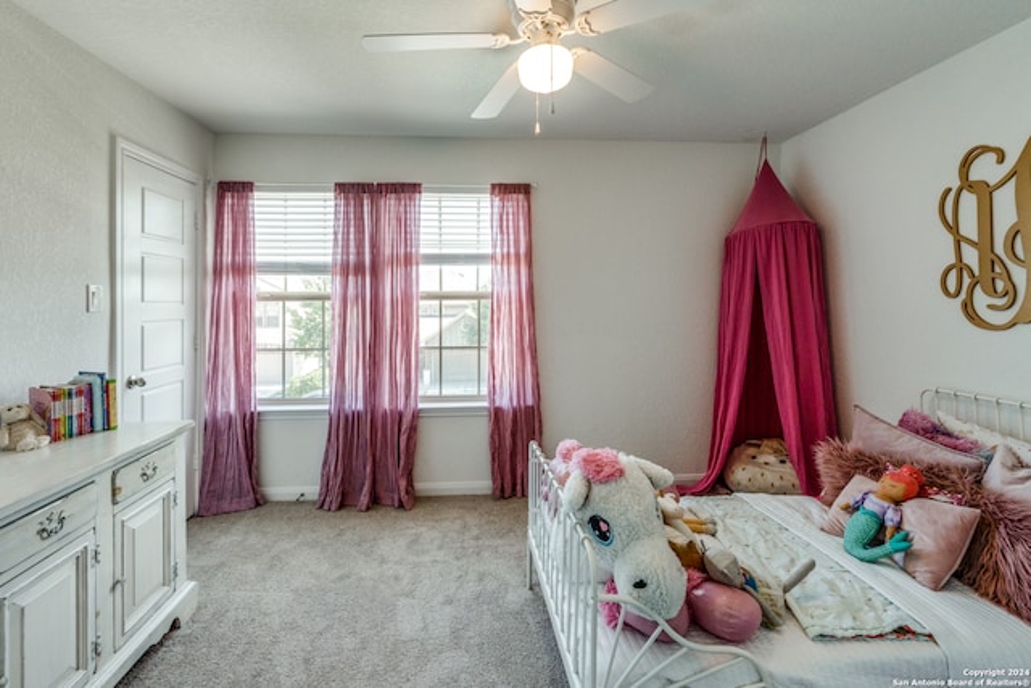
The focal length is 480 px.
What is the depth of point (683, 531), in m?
1.553
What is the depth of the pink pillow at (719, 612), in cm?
132.5
